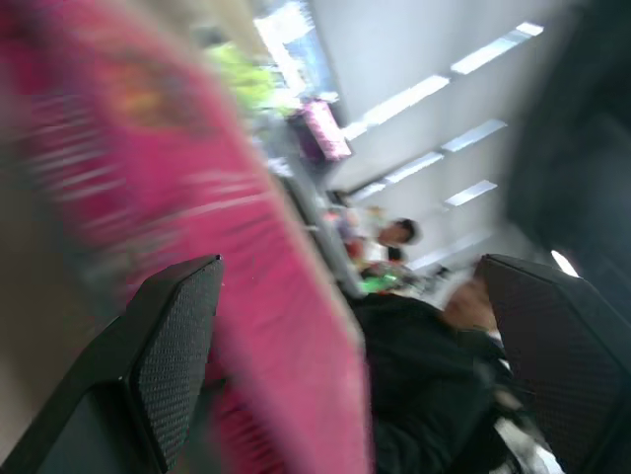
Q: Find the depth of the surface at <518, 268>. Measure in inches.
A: 3.4 inches.
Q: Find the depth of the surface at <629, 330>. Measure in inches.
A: 2.6 inches.
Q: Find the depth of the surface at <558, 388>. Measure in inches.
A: 2.7 inches.
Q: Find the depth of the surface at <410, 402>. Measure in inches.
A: 35.0 inches.
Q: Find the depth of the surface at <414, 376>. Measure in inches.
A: 35.5 inches.
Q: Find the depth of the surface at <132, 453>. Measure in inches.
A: 2.4 inches.
